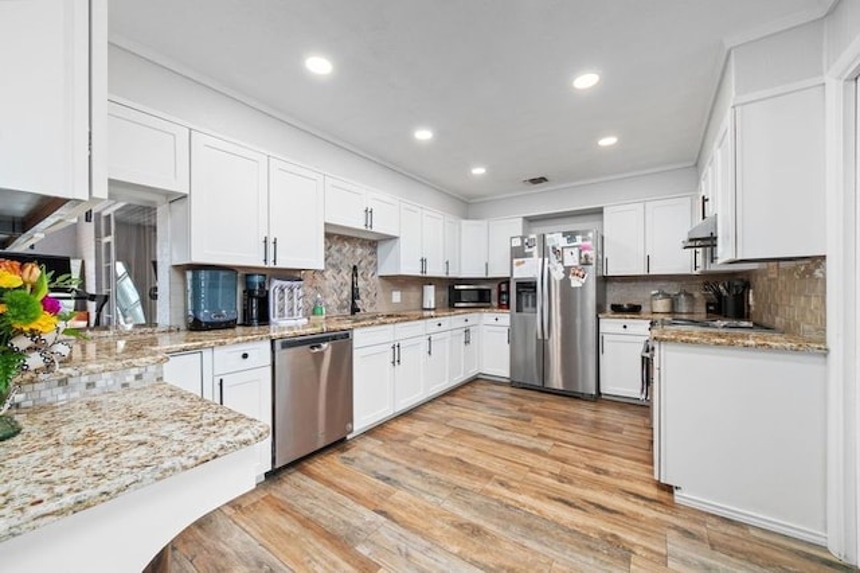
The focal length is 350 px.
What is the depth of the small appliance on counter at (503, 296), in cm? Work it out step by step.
Opposite edges: (503, 280), (503, 309)
Physical span: about 39.1 cm
Span in pixels = 309 - 280 = 29 px
Depth = focal length * physical span / span in pixels = 350 * 39.1 / 29 = 471.9 cm
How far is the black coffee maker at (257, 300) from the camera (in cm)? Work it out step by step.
Opposite edges: (255, 273), (255, 326)
Physical span: about 37.7 cm
Span in pixels = 326 - 273 = 53 px
Depth = focal length * physical span / span in pixels = 350 * 37.7 / 53 = 249.0 cm
